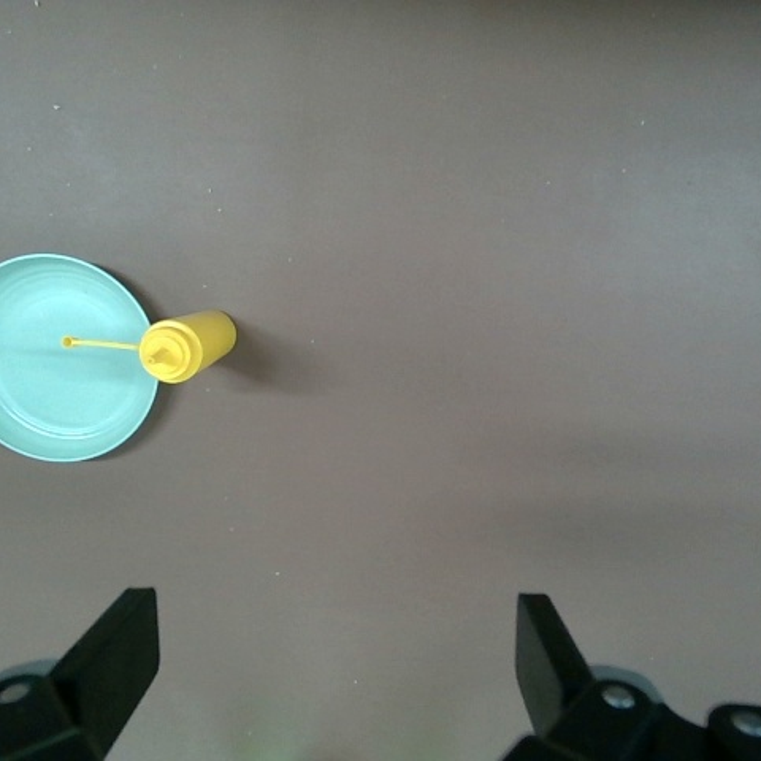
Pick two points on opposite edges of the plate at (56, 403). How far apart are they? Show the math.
Real span ≈ 19.8 cm
Opposite edges: (36, 253), (64, 459)
Apparent span = √((64 - 36)² + (459 - 253)²) = 208 px
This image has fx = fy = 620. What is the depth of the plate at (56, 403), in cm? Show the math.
Distance from the camera = focal length × real span / apparent span = 620 × 19.8 / 208 = 59.0 cm
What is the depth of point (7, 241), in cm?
58.2
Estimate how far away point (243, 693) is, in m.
0.67
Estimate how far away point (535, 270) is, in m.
0.59
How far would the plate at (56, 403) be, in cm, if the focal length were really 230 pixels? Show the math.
Distance from the camera = focal length × real span / apparent span = 230 × 19.8 / 208 = 21.9 cm
